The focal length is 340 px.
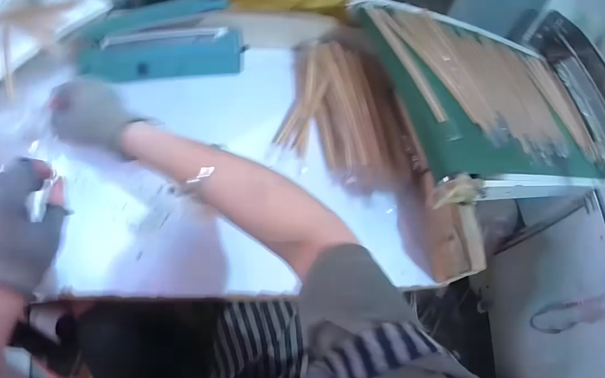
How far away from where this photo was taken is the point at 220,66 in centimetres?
58.3

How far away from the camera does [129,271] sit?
40.9cm

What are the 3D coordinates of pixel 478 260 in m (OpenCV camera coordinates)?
(0.271, 0.097, 0.457)

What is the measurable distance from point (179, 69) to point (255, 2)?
0.634ft

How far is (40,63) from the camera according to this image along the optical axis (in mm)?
433

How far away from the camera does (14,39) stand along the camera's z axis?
0.410 m

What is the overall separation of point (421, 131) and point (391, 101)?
0.539 ft

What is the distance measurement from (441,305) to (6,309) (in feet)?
3.480

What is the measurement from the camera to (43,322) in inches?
19.85

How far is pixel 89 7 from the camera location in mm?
482

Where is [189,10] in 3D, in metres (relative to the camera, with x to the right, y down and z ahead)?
(-0.166, -0.299, 0.485)

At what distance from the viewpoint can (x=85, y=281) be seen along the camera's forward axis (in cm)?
38.6

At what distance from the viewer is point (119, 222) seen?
44.0 centimetres

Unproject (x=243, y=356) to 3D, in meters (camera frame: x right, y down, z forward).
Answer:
(-0.076, 0.239, 0.442)

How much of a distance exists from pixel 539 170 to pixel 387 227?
312 mm

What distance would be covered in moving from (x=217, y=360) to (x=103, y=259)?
223mm

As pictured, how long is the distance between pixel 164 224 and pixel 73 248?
0.471ft

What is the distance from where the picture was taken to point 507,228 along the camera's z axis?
30.39 inches
